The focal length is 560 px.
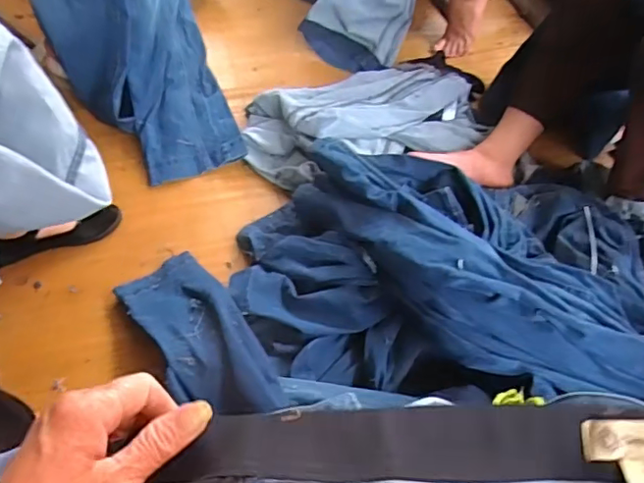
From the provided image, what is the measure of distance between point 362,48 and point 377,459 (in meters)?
1.15

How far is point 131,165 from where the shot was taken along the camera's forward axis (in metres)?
1.09

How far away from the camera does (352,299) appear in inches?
32.86

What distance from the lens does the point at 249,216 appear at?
105.2 centimetres

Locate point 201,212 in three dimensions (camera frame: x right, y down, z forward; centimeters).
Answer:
(-22.4, -5.4, 104.7)

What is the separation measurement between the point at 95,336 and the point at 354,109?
60.7 centimetres

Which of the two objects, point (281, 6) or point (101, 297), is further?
point (281, 6)

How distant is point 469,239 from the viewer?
778 mm

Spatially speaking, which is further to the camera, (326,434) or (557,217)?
(557,217)

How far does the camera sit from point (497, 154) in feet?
3.43

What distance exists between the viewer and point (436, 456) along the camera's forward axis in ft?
1.07

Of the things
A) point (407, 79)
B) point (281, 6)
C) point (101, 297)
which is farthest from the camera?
point (281, 6)

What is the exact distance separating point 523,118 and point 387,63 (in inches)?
15.85

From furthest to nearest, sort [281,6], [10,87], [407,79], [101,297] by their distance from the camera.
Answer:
[281,6], [407,79], [101,297], [10,87]

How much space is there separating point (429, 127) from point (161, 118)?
1.734ft

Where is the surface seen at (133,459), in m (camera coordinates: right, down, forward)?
(-0.097, 0.112, 0.287)

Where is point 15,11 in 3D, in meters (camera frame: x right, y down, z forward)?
(-0.785, -0.589, 1.438)

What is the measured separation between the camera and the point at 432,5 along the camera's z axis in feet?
4.68

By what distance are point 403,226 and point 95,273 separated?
0.52m

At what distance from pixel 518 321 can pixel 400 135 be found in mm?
499

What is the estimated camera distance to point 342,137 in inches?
41.51

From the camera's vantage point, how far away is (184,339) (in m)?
0.80

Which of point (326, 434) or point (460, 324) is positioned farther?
point (460, 324)
